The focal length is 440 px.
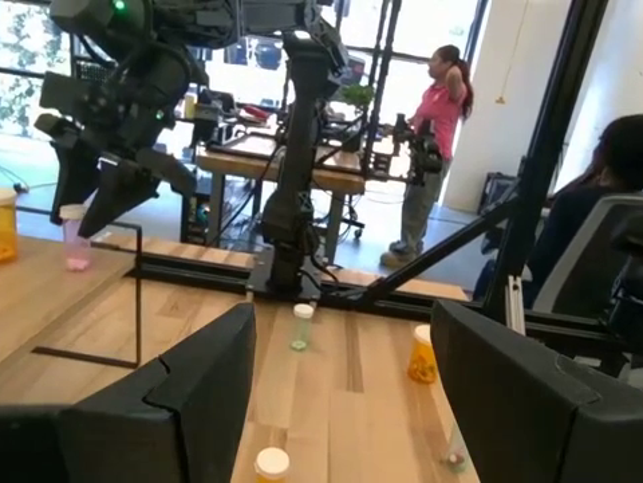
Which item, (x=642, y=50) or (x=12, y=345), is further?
(x=642, y=50)

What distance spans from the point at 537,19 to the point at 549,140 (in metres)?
4.885

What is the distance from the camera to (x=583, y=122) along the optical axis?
174.09 inches

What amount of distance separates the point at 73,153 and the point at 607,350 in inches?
34.48

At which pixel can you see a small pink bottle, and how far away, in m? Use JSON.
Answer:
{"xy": [75, 242], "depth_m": 0.414}

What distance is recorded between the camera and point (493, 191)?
518.4 centimetres

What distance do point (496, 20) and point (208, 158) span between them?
13.085 ft

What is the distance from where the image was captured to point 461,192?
17.160ft

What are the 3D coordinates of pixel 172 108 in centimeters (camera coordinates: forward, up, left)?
(42.5, 13.2, 14.9)

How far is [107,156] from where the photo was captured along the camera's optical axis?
413 millimetres

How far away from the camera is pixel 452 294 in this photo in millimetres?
875

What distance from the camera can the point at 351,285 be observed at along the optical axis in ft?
2.648

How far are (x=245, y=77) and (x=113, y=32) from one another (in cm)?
376.0

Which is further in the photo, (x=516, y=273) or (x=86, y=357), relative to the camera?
(x=516, y=273)

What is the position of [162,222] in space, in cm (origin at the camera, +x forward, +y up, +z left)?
(324.2, 14.7, 120.8)

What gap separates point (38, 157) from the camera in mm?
4348

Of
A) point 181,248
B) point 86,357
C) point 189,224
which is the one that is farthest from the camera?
point 189,224

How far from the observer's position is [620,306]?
2.579ft
